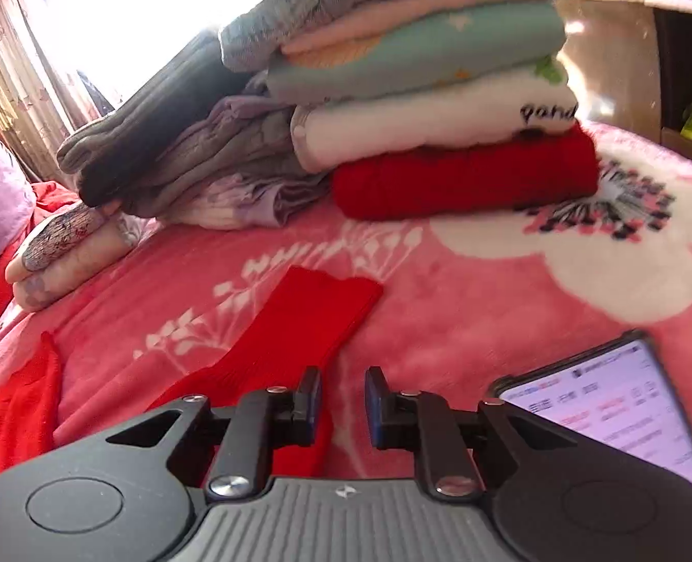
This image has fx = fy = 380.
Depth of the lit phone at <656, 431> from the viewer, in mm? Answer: Around 95 mm
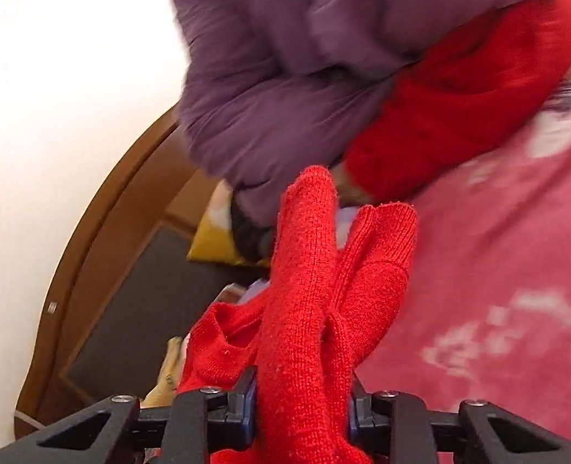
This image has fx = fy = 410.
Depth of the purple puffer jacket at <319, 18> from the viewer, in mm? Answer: Around 541 mm
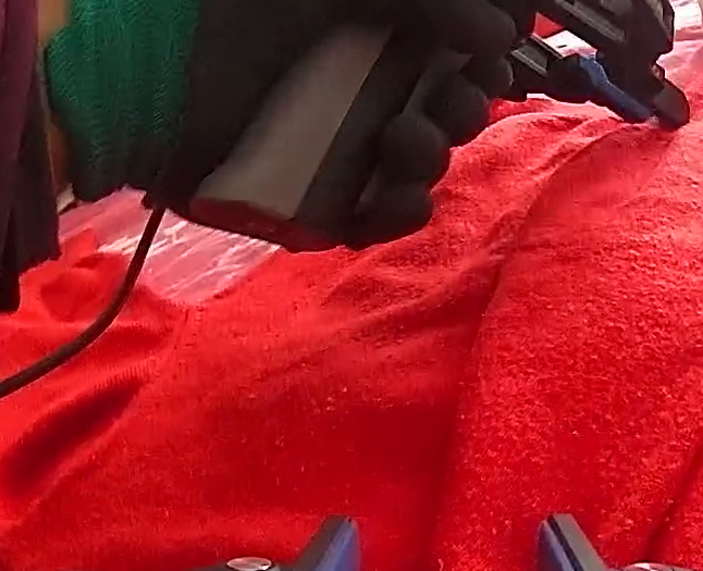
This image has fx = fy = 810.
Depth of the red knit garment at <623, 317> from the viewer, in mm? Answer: Around 207 mm
